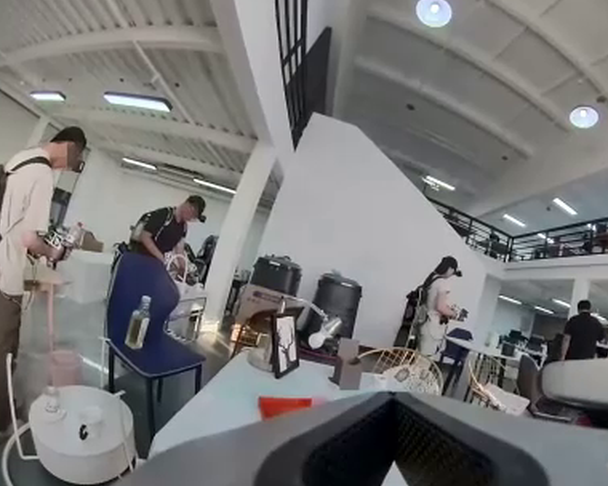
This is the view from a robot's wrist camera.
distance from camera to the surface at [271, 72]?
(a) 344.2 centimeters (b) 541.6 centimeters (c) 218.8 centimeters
(c)
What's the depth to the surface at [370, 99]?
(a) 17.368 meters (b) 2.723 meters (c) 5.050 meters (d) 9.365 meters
(c)
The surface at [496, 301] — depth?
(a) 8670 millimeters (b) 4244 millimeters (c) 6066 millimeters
(b)
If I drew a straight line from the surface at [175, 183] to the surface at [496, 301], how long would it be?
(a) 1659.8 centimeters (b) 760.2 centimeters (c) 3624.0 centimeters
(b)
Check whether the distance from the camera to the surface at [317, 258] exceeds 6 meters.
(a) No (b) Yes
(a)
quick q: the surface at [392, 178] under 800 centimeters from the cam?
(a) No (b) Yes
(b)
